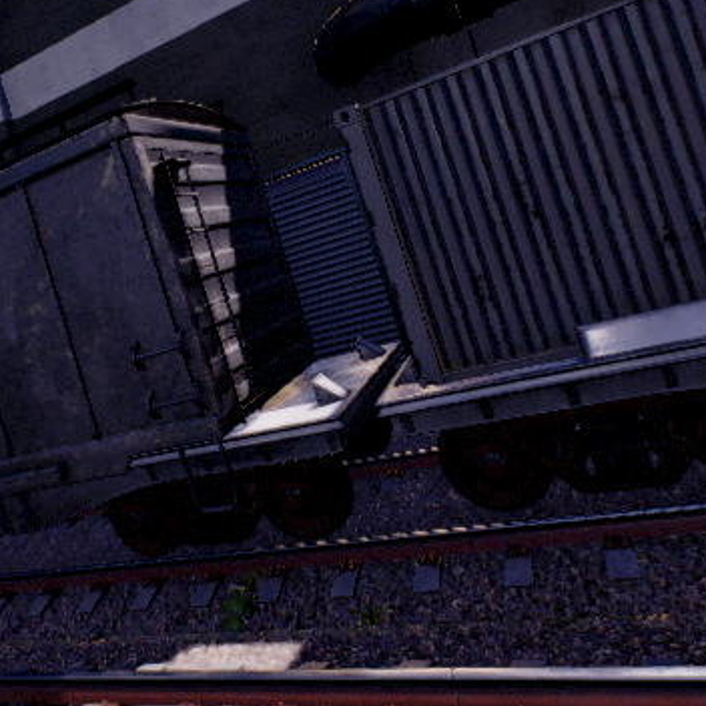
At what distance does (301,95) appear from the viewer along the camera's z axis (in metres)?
10.4

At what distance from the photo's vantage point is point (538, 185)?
5.51 meters

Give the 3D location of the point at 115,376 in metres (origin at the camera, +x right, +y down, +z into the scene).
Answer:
(-2.54, 0.23, 6.63)

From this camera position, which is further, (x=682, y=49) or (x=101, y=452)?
(x=101, y=452)

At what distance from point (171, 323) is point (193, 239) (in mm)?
1039

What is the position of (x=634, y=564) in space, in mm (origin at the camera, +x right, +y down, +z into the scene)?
(2061, 1522, 5622)

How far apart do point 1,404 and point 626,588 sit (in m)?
6.38

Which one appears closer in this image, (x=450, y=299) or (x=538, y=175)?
(x=538, y=175)

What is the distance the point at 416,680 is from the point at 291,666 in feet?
4.55

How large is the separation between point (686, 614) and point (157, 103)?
635 centimetres

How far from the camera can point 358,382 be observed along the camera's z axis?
7.16 m

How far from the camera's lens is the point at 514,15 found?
30.7 feet

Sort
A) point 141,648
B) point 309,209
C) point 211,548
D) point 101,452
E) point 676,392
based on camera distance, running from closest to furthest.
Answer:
point 676,392
point 141,648
point 101,452
point 211,548
point 309,209

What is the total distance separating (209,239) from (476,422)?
3.18m

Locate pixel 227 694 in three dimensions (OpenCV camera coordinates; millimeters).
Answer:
(-944, 2381, 4973)

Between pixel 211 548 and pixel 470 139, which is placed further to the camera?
pixel 211 548

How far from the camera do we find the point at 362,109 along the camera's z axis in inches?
222

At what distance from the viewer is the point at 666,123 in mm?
5140

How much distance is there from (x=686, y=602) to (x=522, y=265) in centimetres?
261

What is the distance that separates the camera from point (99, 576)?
7.68 metres

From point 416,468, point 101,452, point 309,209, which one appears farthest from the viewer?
point 309,209

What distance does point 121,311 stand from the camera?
21.1ft

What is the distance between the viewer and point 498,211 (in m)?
5.61
